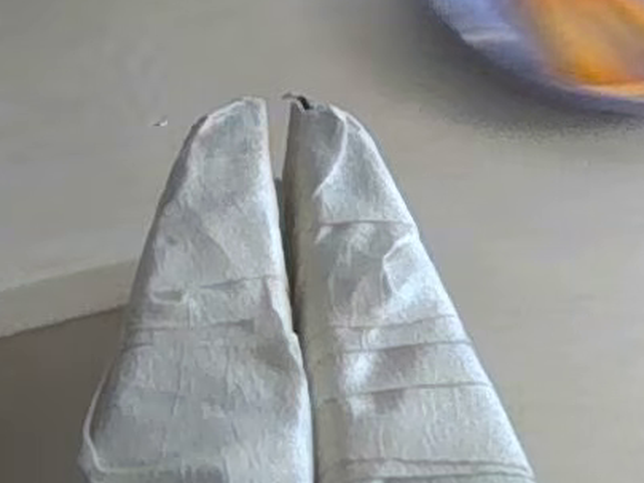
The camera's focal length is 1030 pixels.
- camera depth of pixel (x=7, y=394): 49.9cm
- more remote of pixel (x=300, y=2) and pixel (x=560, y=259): pixel (x=300, y=2)
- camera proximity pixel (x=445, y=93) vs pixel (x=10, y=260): pixel (x=10, y=260)
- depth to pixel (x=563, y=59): 57.1cm
